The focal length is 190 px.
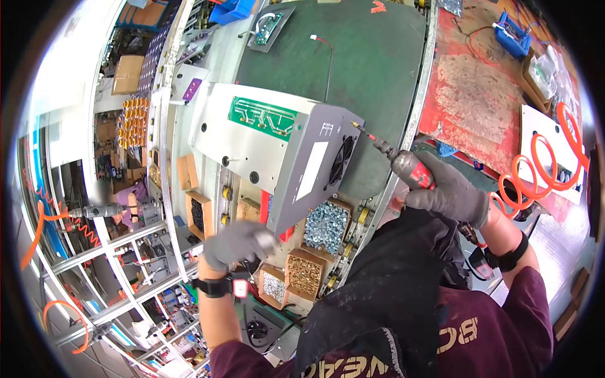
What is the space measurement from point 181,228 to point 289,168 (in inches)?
42.39

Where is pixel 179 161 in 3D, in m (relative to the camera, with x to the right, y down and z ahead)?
(-0.705, -0.175, 0.883)

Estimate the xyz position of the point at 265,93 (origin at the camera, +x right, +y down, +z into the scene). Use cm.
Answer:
(-8.8, -20.5, 35.4)

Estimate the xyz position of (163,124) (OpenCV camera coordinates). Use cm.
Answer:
(-44.0, -20.7, 44.0)

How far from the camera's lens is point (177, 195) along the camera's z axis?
41.52 inches

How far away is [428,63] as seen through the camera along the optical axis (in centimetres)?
33.1

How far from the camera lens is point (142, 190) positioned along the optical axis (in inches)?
53.83

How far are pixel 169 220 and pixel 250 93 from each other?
0.569 m

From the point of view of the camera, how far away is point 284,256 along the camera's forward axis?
0.820 metres

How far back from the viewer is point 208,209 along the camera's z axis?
0.843 metres

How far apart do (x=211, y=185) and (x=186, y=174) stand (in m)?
0.223

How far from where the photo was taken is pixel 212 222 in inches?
33.75

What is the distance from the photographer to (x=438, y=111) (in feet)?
1.198

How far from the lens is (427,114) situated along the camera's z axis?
37.9 cm

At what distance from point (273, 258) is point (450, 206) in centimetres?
79.5

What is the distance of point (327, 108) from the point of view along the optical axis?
22.1cm

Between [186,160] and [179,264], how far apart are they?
518mm

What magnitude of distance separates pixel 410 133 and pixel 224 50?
2.654 ft
